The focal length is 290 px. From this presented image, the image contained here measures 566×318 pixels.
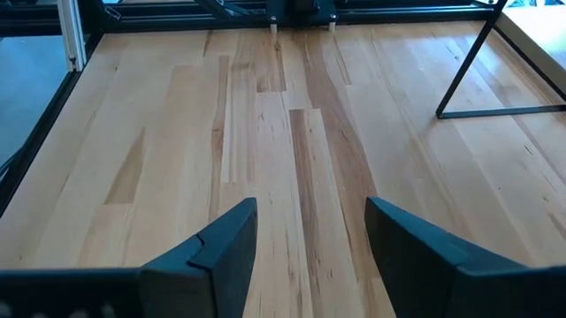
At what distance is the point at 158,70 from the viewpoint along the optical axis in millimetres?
454

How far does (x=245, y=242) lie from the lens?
0.08m

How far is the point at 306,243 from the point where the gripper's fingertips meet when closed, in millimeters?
192

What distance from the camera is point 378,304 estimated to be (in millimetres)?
256

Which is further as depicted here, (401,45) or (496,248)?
(401,45)

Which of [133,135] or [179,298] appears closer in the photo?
[179,298]

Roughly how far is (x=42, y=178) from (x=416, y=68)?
1.781 ft

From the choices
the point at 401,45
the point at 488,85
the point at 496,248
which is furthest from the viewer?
the point at 401,45

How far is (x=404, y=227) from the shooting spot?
0.08m

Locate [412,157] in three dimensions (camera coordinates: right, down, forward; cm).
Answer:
(15.4, -0.2, 35.7)

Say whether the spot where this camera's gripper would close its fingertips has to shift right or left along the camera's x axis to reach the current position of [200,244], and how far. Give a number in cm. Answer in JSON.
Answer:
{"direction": "left", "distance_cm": 3.2}

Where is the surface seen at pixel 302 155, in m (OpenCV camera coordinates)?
(0.018, -0.005, 0.357)

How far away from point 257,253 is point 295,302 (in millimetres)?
57

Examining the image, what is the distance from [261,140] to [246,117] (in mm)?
48

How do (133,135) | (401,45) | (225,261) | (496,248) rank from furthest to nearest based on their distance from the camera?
(401,45) → (133,135) → (496,248) → (225,261)

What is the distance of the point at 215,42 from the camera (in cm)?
50.4

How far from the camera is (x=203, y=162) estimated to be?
0.35 meters

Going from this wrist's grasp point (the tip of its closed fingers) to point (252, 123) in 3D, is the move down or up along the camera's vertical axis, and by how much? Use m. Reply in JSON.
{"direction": "up", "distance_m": 0.067}

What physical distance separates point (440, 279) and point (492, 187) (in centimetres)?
33.7

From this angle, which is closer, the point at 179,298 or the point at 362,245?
the point at 179,298

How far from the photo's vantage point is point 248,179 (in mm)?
333

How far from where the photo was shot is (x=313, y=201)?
31.8 centimetres

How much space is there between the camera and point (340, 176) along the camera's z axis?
0.34 meters

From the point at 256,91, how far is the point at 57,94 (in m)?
0.29

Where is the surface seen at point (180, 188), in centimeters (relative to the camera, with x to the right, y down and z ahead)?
(-12.2, 3.3, 32.5)

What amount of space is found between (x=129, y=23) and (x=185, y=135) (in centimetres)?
29.4

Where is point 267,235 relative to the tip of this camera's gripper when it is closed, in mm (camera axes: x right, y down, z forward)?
(-32, 60, 184)
